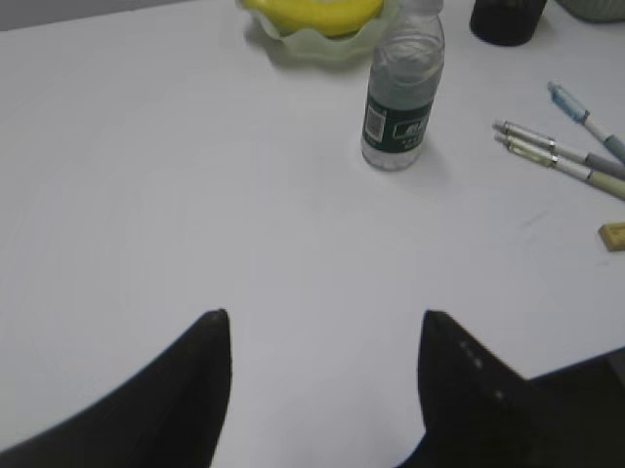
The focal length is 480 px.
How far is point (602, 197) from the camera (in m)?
0.44
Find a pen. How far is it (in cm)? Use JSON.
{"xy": [615, 170], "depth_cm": 45.3}
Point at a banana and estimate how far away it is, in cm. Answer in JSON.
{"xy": [335, 19], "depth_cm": 56.0}
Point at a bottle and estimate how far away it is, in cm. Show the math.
Pixel: (406, 67)
Edges: (370, 75), (436, 90)
Size in pixels = sqrt((436 - 370)^2 + (90 - 75)^2) = 68 px
Actual size ≈ 5.6 cm
Depth = focal length * actual size / size in pixels = 480 * 5.6 / 68 = 39.5 cm
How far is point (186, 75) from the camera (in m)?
0.55
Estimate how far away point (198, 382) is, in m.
0.09
